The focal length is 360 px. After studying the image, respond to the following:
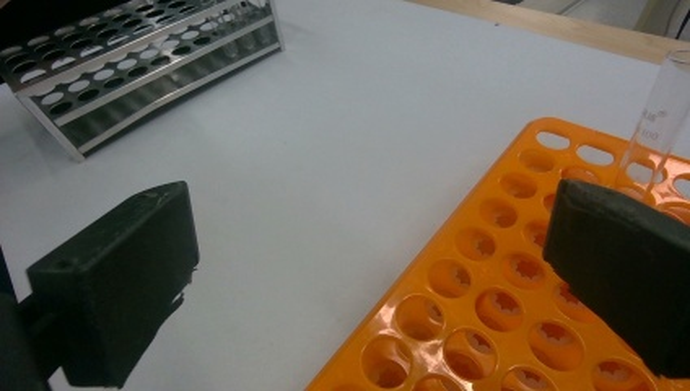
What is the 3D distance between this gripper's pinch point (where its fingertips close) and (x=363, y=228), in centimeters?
12.3

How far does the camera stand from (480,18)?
1.487ft

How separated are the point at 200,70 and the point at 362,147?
0.649 ft

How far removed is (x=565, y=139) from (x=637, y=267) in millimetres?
175

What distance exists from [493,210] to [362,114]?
0.171 meters

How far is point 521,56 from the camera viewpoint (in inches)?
13.72

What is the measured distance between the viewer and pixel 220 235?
245mm

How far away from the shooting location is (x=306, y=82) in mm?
363

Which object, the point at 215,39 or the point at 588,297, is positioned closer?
the point at 588,297

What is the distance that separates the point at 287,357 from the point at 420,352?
3.24 inches

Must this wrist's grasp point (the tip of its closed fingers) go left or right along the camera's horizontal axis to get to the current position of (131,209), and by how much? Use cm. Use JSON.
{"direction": "left", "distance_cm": 5.1}

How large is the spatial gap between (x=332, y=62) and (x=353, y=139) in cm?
13.2

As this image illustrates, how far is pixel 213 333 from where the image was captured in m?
0.199

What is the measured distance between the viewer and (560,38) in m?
0.401

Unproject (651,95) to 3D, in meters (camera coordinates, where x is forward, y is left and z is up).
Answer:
(0.143, -0.125, 0.041)

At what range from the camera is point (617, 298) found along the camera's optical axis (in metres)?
0.068

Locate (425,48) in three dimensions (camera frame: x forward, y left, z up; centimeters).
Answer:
(38.2, -8.8, 15.9)

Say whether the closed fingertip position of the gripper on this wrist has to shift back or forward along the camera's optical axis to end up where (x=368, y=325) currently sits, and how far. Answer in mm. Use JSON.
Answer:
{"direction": "forward", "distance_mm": 32}

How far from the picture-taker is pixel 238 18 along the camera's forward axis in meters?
0.368

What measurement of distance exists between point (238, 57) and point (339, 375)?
0.349 m

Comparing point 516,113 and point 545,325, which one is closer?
point 545,325

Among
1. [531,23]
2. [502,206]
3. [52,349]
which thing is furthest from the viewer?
[531,23]

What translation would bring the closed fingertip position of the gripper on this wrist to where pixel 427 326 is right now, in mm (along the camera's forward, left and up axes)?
(31, -25, -47)

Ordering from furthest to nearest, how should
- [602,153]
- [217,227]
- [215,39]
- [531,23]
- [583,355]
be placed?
1. [531,23]
2. [215,39]
3. [217,227]
4. [602,153]
5. [583,355]

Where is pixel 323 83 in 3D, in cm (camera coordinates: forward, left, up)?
(35.6, 2.2, 11.2)

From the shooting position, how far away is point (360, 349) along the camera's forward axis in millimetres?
138

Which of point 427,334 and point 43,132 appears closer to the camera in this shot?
point 427,334
